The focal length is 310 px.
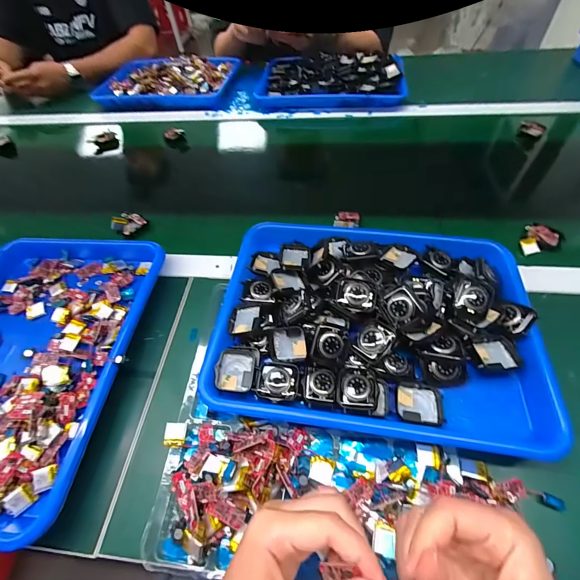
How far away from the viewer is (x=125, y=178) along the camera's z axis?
132.1cm

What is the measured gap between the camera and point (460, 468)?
0.890 ft

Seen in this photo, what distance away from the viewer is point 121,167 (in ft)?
4.253

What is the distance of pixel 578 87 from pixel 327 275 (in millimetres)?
864

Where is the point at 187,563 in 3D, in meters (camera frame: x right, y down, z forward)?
(-0.082, 0.218, 0.251)

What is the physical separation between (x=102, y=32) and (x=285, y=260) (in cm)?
116.4

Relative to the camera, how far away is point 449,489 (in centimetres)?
25.0

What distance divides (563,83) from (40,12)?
1.502m

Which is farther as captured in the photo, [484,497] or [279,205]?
[279,205]

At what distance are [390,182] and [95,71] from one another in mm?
938

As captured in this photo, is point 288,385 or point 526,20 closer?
point 288,385

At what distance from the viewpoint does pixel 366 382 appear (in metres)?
0.294

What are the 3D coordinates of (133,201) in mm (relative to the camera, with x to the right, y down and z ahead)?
(-682, -384, 1370)

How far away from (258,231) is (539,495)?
38.3cm

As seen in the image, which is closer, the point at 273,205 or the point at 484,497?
the point at 484,497

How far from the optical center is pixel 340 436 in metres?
0.293

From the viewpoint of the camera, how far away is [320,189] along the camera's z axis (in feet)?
3.634

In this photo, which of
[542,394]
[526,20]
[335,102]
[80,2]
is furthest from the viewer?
[526,20]

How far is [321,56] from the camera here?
0.742 metres

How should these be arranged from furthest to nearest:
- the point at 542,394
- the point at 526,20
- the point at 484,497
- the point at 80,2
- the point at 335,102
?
the point at 526,20
the point at 80,2
the point at 335,102
the point at 542,394
the point at 484,497

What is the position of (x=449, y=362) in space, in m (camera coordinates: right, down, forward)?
(0.153, 0.070, 0.302)

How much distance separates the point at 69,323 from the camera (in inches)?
15.21

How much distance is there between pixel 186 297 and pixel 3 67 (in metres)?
0.943
